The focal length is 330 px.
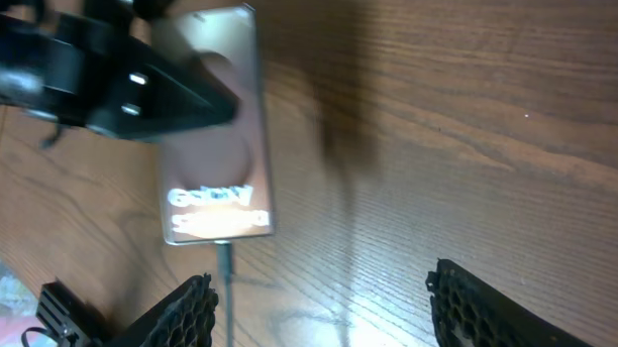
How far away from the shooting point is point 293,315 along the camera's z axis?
0.340 metres

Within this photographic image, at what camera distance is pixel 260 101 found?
0.224 m

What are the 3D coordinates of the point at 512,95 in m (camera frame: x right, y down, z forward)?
(0.161, -0.062, 0.257)

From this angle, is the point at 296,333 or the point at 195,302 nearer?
the point at 195,302

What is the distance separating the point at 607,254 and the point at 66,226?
0.720m

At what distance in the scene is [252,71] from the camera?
0.726 ft

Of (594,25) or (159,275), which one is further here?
(159,275)

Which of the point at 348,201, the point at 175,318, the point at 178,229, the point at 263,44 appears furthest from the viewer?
the point at 263,44

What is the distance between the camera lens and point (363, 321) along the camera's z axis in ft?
0.995

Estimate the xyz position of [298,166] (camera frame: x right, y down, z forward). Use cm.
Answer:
(-1.1, -0.7, 34.7)

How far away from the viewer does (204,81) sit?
0.712 ft

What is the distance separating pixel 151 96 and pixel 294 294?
235 millimetres

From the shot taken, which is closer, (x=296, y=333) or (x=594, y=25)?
(x=594, y=25)

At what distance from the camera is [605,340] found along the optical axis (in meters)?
0.221

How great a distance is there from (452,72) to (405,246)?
15.7 centimetres

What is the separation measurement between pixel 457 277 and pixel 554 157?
0.725 feet

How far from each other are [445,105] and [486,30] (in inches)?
2.66

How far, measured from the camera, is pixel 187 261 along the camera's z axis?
1.376ft

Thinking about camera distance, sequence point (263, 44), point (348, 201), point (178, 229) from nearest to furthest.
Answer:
point (178, 229) → point (348, 201) → point (263, 44)

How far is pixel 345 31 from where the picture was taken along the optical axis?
33.1 cm

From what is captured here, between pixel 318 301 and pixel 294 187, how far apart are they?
0.118 m

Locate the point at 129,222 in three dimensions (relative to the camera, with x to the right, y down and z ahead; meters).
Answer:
(-0.265, 0.072, 0.483)

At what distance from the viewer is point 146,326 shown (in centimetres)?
6.7
